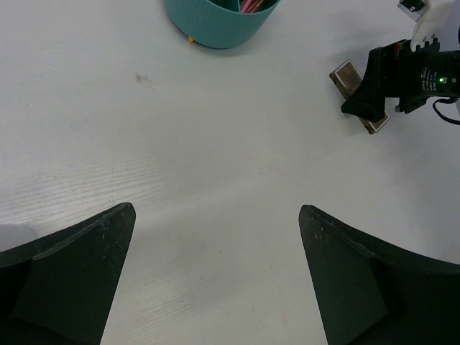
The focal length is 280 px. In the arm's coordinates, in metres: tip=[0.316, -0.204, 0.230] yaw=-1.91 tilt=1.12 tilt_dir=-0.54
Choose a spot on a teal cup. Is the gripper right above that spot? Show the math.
Teal cup: at (216, 24)
Going straight down, the gripper lands at: (159, 222)
Offset right in the picture ≈ 0.044 m
Offset up in the picture ≈ 0.232 m
Picture right, in the arm's axes = (cos(yaw), sin(yaw)) = (cos(-1.91), sin(-1.91)) = (-0.333, -0.943)
Picture up, in the arm's axes = (-sin(yaw), cos(yaw)) = (0.943, -0.333)
Move = offset right × picture right + offset up × picture up = 0.044 × (-0.333, -0.943) + 0.232 × (0.943, -0.333) = (0.204, -0.119) m
Target = tip + move = (0.316, -0.204) + (0.204, -0.119) = (0.520, -0.323) m
Length of the move = √(0.204² + (-0.119)²) = 0.236 m
Lined up (within 0.02 m)? 0.236 ≥ 0.02, so no
